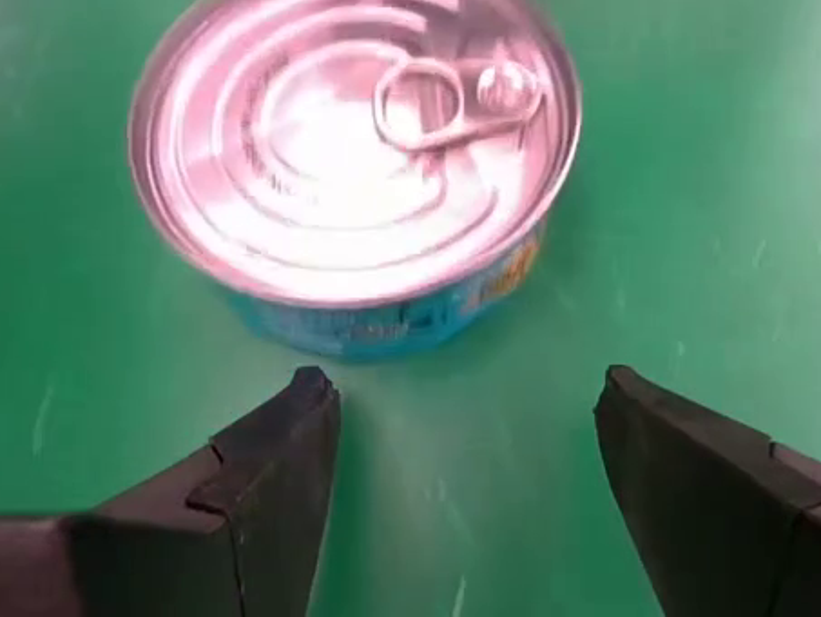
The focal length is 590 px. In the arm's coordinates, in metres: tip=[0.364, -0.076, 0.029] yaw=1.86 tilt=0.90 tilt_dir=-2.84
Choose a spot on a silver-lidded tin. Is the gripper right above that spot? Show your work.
Silver-lidded tin: at (356, 124)
Going straight down, the gripper lands at: (461, 426)
Offset right in the picture ≈ -0.021 m
Offset up in the picture ≈ 0.047 m
Picture right, in the arm's axes = (cos(yaw), sin(yaw)) = (cos(1.86), sin(1.86)) = (-0.285, 0.958)
Picture up, in the arm's axes = (-sin(yaw), cos(yaw)) = (-0.958, -0.285)
Move = offset right * picture right + offset up * picture up = -0.021 * (-0.285, 0.958) + 0.047 * (-0.958, -0.285) = (-0.039, -0.034) m
Target = tip + move = (0.364, -0.076) + (-0.039, -0.034) = (0.325, -0.110) m
Length of the move = sqrt((-0.039)^2 + (-0.034)^2) = 0.052 m
Lined up (within 0.02 m)? 0.052 >= 0.02, so no
